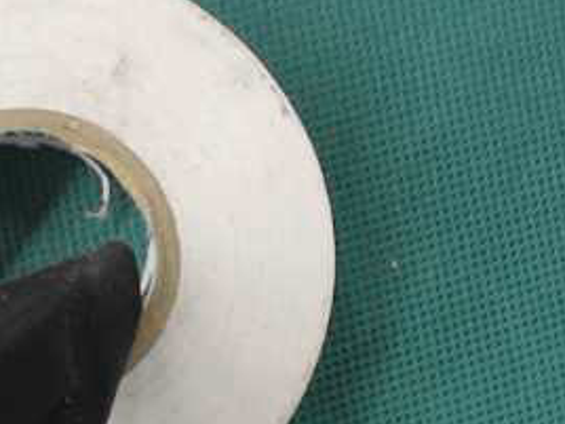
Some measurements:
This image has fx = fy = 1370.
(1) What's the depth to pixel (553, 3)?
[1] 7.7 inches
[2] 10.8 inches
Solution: [1] 7.7 inches
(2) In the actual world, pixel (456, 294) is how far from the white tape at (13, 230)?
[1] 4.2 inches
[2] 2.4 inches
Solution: [2] 2.4 inches
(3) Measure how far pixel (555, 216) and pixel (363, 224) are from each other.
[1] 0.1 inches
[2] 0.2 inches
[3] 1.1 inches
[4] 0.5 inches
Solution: [3] 1.1 inches
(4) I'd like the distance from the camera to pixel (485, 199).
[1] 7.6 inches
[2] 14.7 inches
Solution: [1] 7.6 inches
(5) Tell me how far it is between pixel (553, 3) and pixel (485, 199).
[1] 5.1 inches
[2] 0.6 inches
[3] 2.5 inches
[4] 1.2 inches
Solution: [4] 1.2 inches
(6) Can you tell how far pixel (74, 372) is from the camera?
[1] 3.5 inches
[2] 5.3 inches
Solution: [2] 5.3 inches
